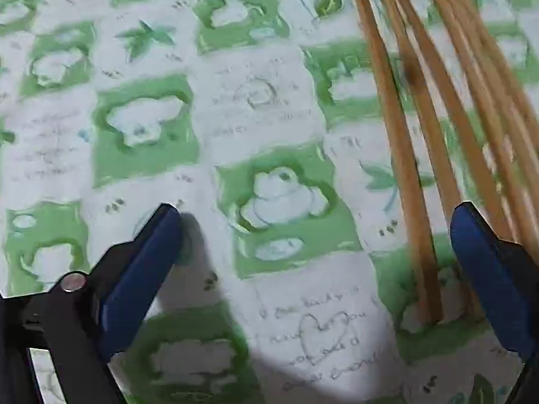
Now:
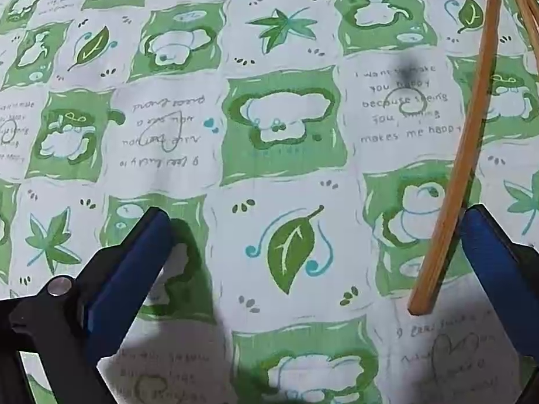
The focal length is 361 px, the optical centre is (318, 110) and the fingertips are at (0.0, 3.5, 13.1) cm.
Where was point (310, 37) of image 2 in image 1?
[169, 43]
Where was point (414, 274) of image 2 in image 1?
[270, 258]
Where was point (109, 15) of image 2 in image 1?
[1, 42]
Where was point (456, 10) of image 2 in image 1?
[312, 0]
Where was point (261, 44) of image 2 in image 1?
[126, 55]
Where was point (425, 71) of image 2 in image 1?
[275, 62]
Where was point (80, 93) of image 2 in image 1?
out of view
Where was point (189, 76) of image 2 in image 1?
[66, 93]
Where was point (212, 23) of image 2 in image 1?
[85, 40]
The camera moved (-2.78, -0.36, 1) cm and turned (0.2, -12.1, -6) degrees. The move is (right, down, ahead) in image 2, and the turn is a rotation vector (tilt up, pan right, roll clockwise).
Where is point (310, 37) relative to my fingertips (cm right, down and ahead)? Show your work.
Same point in image 1: (169, 43)
Lens distortion: too large to triangulate
Depth by eye ≈ 15.5 cm
Right of the camera = (x - centre x) × depth / focal length = (310 - 318) × 15.5 / 361 = -0.3 cm
Down from the camera = (y - centre y) × depth / focal length = (37 - 110) × 15.5 / 361 = -3.1 cm
From the fingertips = (right, down, depth) - fingertips = (-0.3, -3.1, 15.5) - (0.0, 3.5, 13.1) = (-0.3, -6.6, 2.4) cm
Between the fingers? no
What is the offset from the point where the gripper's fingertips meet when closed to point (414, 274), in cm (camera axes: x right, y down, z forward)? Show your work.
Same point in image 1: (270, 258)
Lens distortion: too large to triangulate
Depth by eye ≈ 10.4 cm
Right of the camera ≈ 3.1 cm
Down from the camera ≈ 5.2 cm
From the fingertips = (right, down, depth) - fingertips = (3.1, 5.2, 10.4) - (0.0, 3.5, 13.1) = (3.1, 1.7, -2.7) cm
Between the fingers? maybe
